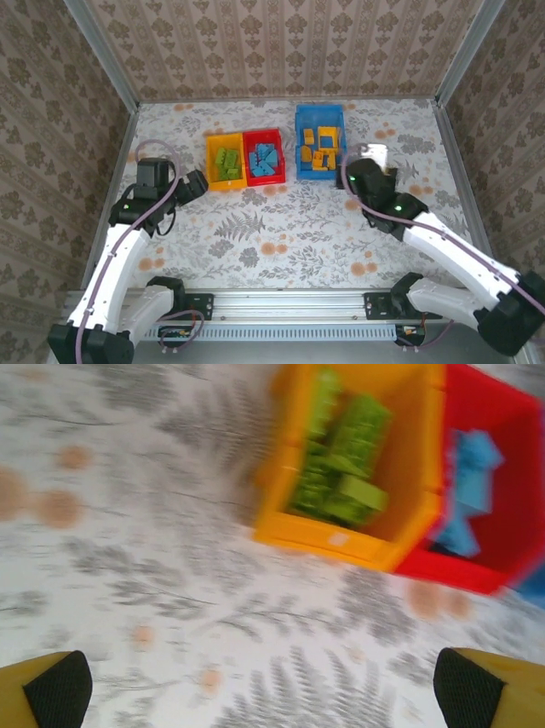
(1) For alignment with the red bin near (x=499, y=417), would you move the gripper left or right?
Solution: Right.
(2) L/R offset to the yellow bin near (x=343, y=545) from the tips (millimetres)?
Solution: Right by 65 millimeters.
(3) Would the gripper still be short of the red bin near (x=499, y=417) after advancing 400 millimeters in the direction it points? (yes/no)
Solution: No.
(4) tcp to the yellow bin near (x=343, y=545) along the approach axis, how far
(in millimetres)
Solution: ~172 millimeters.
(5) What is the vertical displacement of the red bin near (x=499, y=417) from the gripper axis in the tool frame (millimetres)?
Solution: Up by 26 millimeters.
